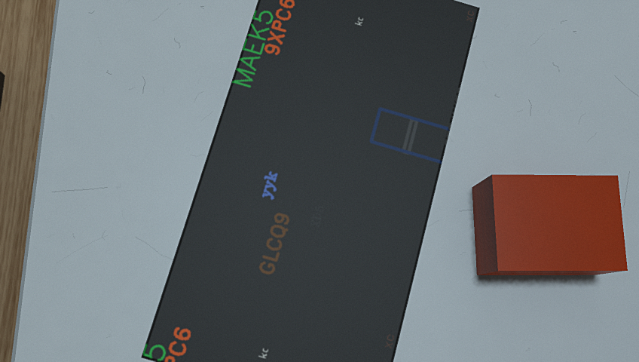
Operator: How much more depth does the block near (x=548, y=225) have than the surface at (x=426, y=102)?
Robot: 5.1 centimetres behind.
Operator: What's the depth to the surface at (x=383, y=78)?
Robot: I'd say 19.1 centimetres.
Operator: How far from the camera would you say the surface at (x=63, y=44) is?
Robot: Around 26.7 centimetres.
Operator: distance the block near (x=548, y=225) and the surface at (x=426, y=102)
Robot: About 8.3 centimetres apart.
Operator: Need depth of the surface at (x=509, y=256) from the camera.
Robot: Maybe 23.9 centimetres.
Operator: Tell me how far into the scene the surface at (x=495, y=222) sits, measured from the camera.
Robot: About 24.1 centimetres from the camera.
